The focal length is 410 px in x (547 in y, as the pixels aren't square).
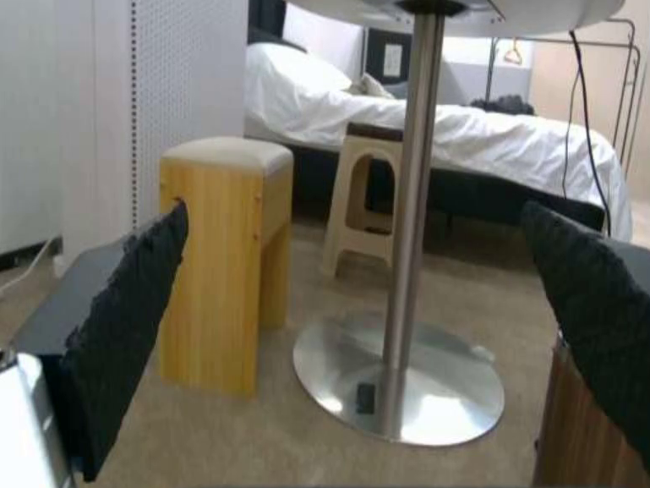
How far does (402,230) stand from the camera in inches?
40.42

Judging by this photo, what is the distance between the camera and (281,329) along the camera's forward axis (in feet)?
4.189

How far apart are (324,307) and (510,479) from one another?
2.402 feet

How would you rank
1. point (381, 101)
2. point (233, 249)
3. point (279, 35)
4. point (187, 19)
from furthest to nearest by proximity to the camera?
point (279, 35), point (381, 101), point (187, 19), point (233, 249)

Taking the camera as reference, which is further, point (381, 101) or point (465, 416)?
point (381, 101)

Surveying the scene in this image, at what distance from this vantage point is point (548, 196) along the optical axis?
5.811 feet

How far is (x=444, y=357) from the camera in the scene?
3.874 ft

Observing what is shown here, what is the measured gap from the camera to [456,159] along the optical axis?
1938 millimetres

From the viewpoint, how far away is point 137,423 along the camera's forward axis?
2.850ft

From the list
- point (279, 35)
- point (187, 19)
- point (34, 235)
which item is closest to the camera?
point (187, 19)

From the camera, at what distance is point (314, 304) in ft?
4.785

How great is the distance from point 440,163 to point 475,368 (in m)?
1.039

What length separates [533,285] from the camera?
1.840m

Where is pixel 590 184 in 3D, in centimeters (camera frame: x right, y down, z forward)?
(110.5, -18.6, 170.4)

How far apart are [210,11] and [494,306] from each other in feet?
4.215

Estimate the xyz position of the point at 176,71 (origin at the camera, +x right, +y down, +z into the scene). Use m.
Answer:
(-0.428, -0.372, 1.162)

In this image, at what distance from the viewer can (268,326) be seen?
4.126 ft

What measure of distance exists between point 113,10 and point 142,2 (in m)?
0.070

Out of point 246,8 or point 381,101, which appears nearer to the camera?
point 246,8

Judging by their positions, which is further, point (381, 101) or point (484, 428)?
point (381, 101)

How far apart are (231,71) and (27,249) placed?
895 millimetres

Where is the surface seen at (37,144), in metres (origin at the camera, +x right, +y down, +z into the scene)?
(-1.037, -0.270, 1.459)

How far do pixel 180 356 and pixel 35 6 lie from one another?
1.105 metres
